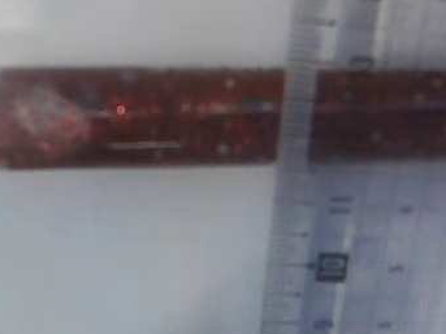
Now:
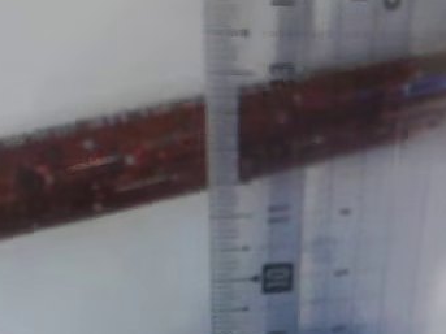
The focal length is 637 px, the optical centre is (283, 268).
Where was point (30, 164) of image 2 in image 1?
[168, 98]
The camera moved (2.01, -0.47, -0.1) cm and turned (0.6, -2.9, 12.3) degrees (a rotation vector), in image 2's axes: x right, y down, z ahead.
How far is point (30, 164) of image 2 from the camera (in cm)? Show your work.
Match in image 1: (168, 98)
Lens distortion: small
Corrected for the turn = (168, 98) rotated by (-0.6, 2.9, -12.3) degrees = (169, 131)
Disparity in x = 169 - 30 = 139 px
Pixels from centre = 169 - 283 = -114 px
Depth = (focal length * move right - pixels from centre * move ahead) / disparity = (637 * 2.01 - (-114) * (-0.1)) / 139 = (1280.37 - 11.4) / 139 = 1268.97 / 139 = 9.1 cm
